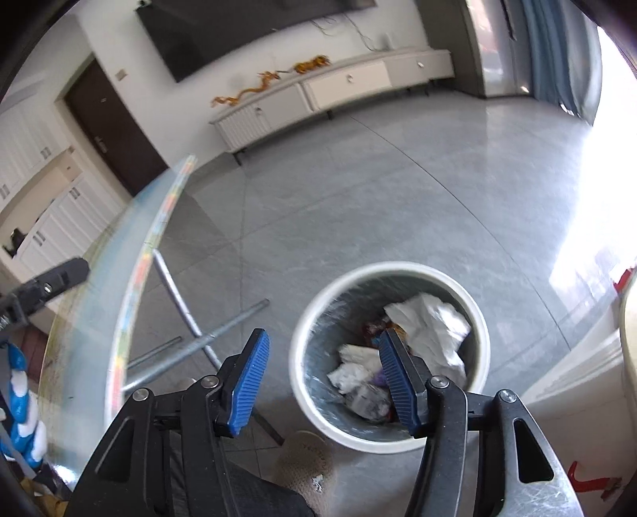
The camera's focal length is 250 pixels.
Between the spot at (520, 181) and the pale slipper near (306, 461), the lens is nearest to the pale slipper near (306, 461).
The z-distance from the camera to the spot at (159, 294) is 0.995 meters.
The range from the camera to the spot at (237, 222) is 1.066 meters.
